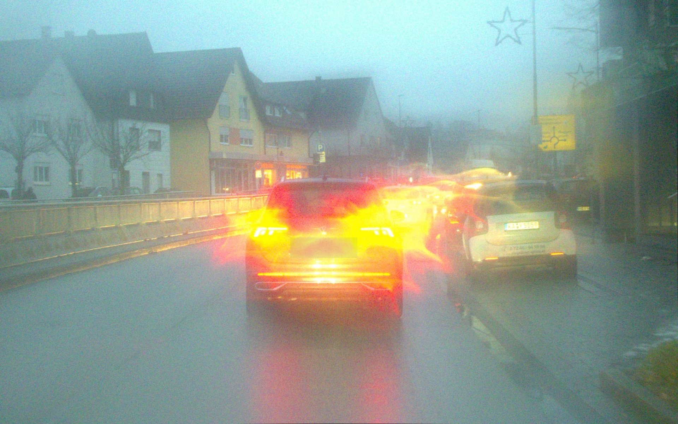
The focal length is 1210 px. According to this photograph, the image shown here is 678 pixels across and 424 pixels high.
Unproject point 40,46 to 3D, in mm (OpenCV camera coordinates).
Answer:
(-17767, -9604, 72643)

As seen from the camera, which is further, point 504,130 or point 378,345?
point 504,130

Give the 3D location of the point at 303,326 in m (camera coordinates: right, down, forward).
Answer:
(-0.36, 1.25, 12.91)

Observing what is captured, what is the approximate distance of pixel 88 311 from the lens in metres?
14.8

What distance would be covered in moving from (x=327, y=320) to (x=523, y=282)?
6.16m

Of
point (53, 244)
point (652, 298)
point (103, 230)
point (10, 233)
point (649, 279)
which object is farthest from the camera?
point (103, 230)

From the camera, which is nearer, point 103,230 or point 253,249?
point 253,249

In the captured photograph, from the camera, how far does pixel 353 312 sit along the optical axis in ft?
42.3

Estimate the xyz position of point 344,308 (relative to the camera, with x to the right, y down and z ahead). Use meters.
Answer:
(0.09, 1.06, 12.89)

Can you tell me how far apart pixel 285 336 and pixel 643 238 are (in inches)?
628

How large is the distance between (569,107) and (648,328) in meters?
38.0

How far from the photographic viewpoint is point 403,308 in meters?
12.9

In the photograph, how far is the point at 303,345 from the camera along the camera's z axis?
1283 centimetres

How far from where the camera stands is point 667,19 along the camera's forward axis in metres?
7.20

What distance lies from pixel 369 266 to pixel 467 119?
1474 inches

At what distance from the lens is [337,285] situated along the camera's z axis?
12917 millimetres

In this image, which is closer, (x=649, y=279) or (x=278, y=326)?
(x=278, y=326)

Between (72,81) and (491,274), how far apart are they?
58187 mm

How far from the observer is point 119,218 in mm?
27977

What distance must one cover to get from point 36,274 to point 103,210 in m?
7.83

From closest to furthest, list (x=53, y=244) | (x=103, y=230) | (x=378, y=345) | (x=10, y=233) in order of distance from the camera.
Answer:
(x=378, y=345) < (x=10, y=233) < (x=53, y=244) < (x=103, y=230)

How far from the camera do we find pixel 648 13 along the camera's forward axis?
7.38m

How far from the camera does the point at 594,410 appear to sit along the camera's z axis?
322 inches
